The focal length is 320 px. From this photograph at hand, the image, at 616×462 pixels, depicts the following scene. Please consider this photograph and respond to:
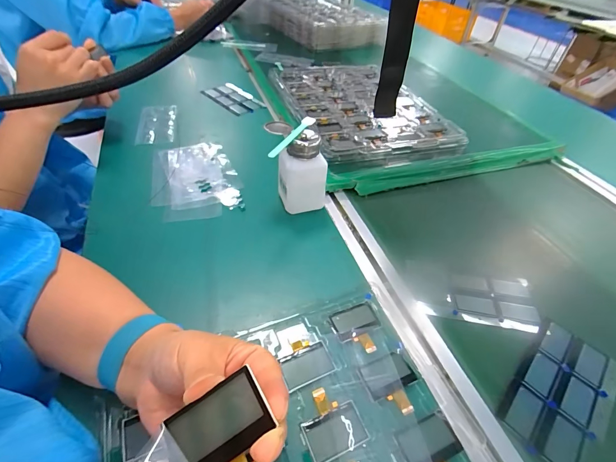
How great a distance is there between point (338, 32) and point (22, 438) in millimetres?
968

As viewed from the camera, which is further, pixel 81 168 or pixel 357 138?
pixel 81 168

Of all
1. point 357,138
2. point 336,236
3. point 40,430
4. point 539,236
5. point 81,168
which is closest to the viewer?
point 40,430

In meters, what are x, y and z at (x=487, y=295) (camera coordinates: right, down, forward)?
(0.201, 0.072, 0.360)

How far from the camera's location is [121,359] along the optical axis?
23.2cm

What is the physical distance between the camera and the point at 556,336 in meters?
0.33

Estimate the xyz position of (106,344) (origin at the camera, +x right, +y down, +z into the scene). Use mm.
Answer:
(-147, 83, 236)

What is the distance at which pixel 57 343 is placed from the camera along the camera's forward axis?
237 millimetres

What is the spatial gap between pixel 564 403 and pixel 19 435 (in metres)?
0.40

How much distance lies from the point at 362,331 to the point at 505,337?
148mm

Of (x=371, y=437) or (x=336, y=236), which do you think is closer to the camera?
(x=371, y=437)

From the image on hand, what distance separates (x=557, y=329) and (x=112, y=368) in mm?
413

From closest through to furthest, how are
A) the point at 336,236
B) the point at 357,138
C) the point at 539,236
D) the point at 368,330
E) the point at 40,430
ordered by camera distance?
the point at 40,430 → the point at 368,330 → the point at 336,236 → the point at 539,236 → the point at 357,138

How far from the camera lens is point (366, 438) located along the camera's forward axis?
248 mm

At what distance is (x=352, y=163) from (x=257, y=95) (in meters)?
0.30

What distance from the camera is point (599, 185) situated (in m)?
0.54

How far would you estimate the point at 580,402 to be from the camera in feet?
0.94

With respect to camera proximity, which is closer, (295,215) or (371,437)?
(371,437)

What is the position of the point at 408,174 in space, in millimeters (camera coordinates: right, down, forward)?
(155, -88, 500)

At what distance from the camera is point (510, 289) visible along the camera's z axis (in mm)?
369

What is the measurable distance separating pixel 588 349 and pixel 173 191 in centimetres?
51.3

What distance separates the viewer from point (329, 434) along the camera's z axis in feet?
0.82

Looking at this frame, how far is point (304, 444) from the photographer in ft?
0.80
